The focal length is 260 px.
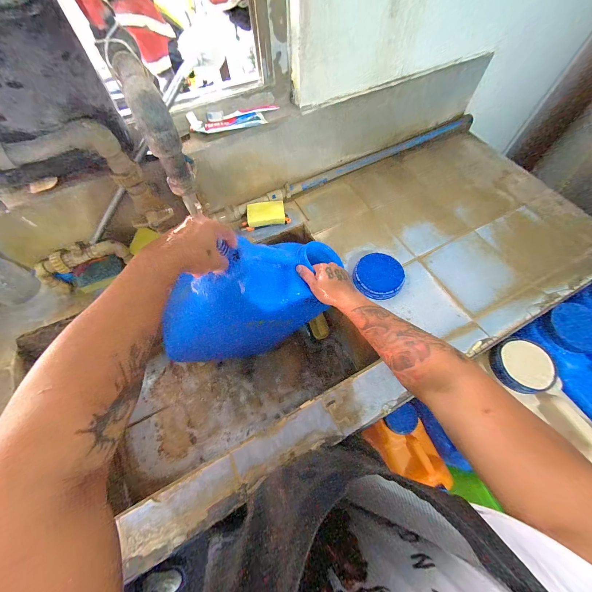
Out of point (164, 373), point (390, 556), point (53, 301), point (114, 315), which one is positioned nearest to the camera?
point (390, 556)

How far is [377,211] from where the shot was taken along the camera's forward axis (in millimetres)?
753

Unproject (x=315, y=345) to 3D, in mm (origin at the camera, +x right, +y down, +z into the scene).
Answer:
(66, 168, 871)

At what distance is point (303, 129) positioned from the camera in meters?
0.663

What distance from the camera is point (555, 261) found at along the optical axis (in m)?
0.709

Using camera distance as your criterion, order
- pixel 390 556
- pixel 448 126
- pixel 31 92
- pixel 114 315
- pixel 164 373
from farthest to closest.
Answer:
pixel 448 126, pixel 164 373, pixel 31 92, pixel 114 315, pixel 390 556

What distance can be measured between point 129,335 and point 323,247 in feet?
1.477

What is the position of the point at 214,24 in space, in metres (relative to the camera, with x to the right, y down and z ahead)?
(-0.172, -0.571, 0.537)

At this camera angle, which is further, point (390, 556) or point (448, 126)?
point (448, 126)

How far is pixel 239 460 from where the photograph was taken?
47.5 centimetres

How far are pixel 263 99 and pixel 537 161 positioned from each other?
5.755 ft

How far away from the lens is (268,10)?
0.500 metres

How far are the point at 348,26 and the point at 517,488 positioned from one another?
81.7cm

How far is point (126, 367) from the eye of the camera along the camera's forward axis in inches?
8.72

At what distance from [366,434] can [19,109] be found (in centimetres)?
124.6

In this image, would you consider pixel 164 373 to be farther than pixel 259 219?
Yes

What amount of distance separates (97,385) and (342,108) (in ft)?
2.590

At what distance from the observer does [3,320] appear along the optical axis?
61.3 cm

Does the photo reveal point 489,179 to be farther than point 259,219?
Yes

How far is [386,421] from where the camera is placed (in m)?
1.002

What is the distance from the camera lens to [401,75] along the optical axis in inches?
27.60

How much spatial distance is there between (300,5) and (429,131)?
69.1 centimetres

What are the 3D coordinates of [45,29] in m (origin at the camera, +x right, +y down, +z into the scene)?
(-0.240, -0.255, 0.244)
